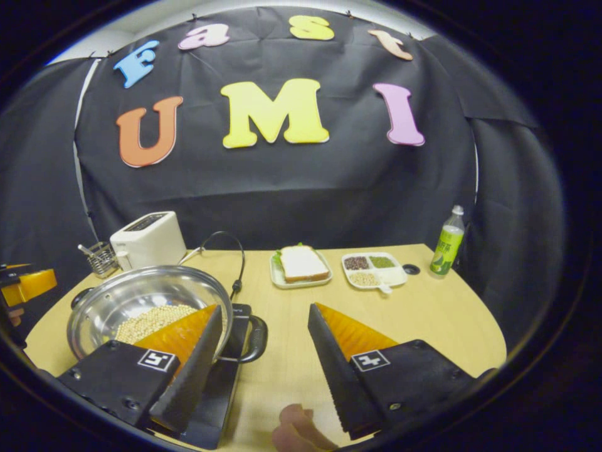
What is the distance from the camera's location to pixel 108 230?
555 millimetres

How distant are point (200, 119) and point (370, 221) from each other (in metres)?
0.78

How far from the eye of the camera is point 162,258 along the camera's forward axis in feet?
1.41

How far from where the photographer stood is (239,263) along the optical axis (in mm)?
547

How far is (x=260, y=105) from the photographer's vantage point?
60.0 cm

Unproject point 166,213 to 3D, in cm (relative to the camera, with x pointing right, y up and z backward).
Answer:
(-39.8, 4.5, -50.7)

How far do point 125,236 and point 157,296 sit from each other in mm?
201

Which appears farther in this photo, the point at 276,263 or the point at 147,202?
the point at 147,202

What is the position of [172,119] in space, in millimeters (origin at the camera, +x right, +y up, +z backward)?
(-457, 469, -544)

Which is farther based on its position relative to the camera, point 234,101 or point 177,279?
point 234,101

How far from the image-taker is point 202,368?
2.73 inches

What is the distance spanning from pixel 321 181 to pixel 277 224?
23.8 centimetres

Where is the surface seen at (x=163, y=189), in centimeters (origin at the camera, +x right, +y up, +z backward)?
(-51.3, 16.3, -62.6)

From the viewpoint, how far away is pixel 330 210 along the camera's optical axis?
732 mm

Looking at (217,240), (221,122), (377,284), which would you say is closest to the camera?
(377,284)

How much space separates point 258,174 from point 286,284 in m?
0.44

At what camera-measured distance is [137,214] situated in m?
0.60

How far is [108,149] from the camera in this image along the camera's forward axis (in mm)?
476

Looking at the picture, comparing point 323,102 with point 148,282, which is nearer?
point 148,282

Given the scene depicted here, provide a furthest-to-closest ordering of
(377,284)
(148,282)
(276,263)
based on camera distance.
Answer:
(276,263) > (377,284) > (148,282)

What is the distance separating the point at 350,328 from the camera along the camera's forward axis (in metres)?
0.10

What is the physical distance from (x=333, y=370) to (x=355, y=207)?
0.70m

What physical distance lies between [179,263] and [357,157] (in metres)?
0.72
